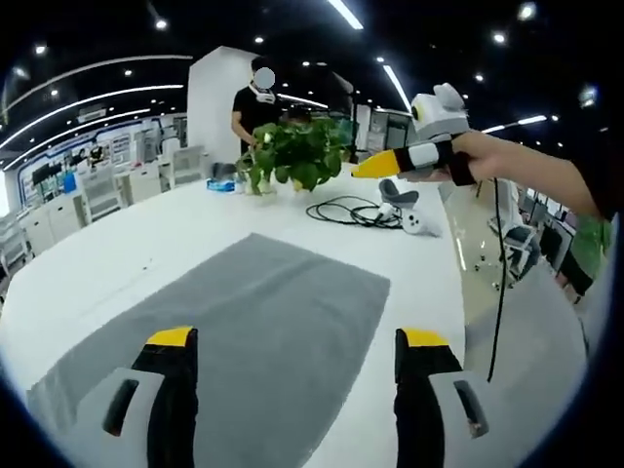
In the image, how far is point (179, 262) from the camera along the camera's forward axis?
14.89 inches

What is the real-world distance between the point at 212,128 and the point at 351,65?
3.06 metres

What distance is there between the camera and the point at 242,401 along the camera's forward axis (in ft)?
0.54

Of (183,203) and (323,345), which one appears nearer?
(323,345)

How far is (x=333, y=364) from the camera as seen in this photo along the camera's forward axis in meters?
0.22

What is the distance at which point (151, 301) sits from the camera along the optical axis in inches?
10.73

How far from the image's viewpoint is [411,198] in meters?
0.67

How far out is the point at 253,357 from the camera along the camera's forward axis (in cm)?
22.1

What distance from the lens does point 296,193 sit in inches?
32.02

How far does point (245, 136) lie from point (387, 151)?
4.959 ft

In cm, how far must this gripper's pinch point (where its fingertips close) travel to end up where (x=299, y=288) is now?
22.0

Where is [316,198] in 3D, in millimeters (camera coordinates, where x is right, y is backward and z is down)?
(42, -767, -145)

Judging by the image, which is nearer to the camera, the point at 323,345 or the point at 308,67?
the point at 323,345

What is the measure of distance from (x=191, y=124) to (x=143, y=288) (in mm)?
3863

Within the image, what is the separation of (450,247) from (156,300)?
0.71 metres

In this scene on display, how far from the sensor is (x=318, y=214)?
627mm

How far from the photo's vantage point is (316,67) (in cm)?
327.8

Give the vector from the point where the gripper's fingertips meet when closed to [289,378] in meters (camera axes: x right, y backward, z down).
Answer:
(-0.016, -0.074, 0.114)

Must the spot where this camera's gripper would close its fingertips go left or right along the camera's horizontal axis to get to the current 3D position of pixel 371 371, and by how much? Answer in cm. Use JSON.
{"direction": "right", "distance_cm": 8.5}

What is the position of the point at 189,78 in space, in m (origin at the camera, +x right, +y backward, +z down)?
(-2.272, -2.670, -3.119)

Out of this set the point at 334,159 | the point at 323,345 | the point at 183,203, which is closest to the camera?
the point at 323,345

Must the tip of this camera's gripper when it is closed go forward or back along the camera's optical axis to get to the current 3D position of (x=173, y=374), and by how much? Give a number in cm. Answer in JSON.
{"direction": "back", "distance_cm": 6.8}

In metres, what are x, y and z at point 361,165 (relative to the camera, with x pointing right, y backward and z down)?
(0.058, -0.199, -0.074)

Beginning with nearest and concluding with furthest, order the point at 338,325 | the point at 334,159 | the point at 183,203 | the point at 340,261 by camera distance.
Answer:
the point at 338,325 < the point at 340,261 < the point at 334,159 < the point at 183,203

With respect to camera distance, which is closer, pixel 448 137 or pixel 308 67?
pixel 448 137

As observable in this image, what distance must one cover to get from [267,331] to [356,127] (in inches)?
77.25

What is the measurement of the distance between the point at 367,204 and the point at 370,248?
31.8 centimetres
